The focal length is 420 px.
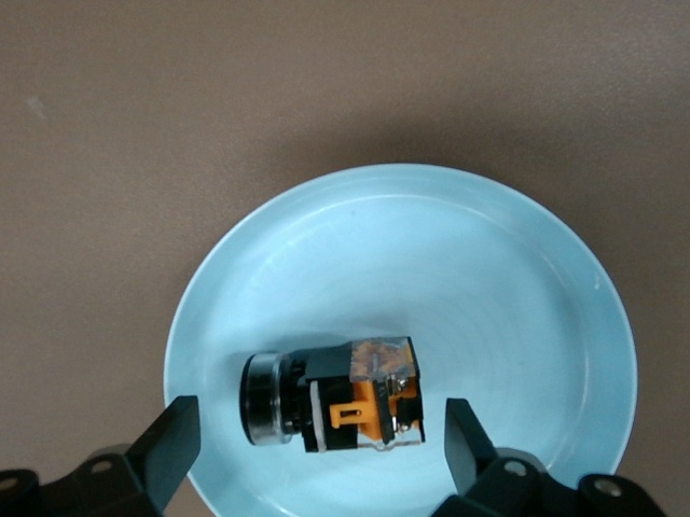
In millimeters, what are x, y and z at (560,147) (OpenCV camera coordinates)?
(83, -46, 162)

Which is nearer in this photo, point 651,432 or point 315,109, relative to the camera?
point 315,109

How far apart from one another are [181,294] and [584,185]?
0.172m

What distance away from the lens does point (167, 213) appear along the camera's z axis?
172mm

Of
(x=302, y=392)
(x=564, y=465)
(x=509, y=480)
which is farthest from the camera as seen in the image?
(x=564, y=465)

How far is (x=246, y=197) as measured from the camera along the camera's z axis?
6.68 inches

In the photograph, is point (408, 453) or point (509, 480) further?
point (408, 453)

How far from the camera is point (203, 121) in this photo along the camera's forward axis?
164mm

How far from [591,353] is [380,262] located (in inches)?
3.65

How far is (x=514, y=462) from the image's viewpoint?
10.6 cm

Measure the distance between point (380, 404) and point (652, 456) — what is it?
138mm

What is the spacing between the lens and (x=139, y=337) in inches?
7.20

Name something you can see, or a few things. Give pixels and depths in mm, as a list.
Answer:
- switch (345,393): 148 mm
- blue plate (432,248): 165 mm

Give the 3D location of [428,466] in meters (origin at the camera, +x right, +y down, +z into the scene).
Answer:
(0.036, 0.091, 0.186)

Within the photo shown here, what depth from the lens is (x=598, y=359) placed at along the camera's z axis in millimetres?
166

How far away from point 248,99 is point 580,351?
16.7 cm

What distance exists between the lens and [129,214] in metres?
0.172

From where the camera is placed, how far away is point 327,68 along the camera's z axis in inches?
6.27
